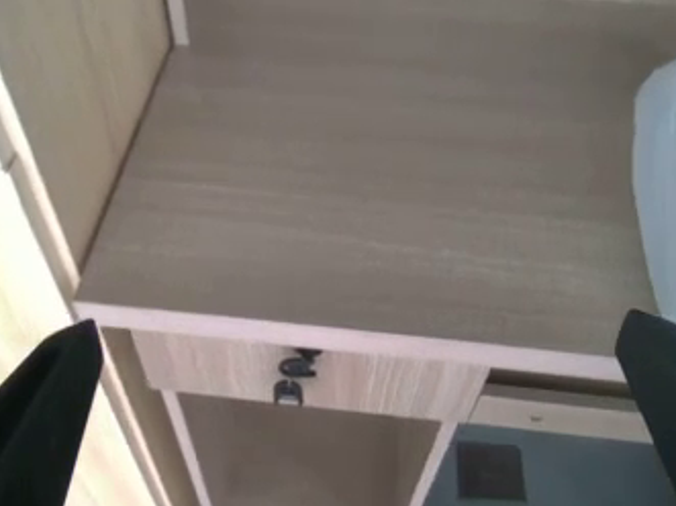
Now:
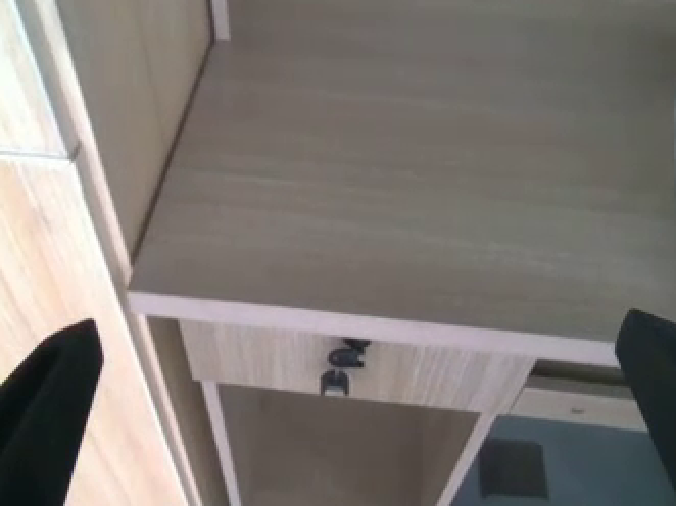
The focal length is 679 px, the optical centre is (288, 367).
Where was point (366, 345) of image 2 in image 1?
[317, 355]
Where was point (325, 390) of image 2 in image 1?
[279, 399]
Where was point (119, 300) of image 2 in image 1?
[67, 310]
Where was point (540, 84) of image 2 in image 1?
[499, 89]
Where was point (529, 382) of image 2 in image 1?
[487, 390]
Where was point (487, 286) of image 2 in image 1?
[437, 295]
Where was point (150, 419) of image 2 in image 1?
[111, 428]
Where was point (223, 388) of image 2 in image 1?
[183, 397]
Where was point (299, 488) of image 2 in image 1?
[273, 494]
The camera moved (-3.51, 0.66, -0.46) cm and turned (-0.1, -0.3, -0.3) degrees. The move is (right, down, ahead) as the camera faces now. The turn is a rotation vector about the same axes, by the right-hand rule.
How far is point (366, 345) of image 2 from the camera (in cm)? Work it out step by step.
In image 1: (317, 355)
Lens distortion: small
With the camera's turn undone = (317, 355) rotated by (0.1, 0.3, 0.3) degrees = (321, 354)
Disparity in x = 321 − 366 = -45 px
Pixels from centre = 321 − 288 = 33 px
Depth = (focal length × move right − pixels from centre × move ahead) / disparity = (679 × (-3.51) − 33 × (-0.46)) / (-45) = (-2383.29 − (-15.18)) / (-45) = -2368.11 / (-45) = 52.6 cm
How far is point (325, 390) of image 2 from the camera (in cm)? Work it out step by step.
In image 1: (279, 399)
Lens distortion: small
With the camera's turn undone = (279, 399) rotated by (0.1, 0.3, 0.3) degrees = (282, 398)
Disparity in x = 282 − 325 = -43 px
Pixels from centre = 282 − 288 = -6 px
Depth = (focal length × move right − pixels from centre × move ahead) / disparity = (679 × (-3.51) − (-6) × (-0.46)) / (-43) = (-2383.29 − 2.76) / (-43) = -2386.05 / (-43) = 55.5 cm
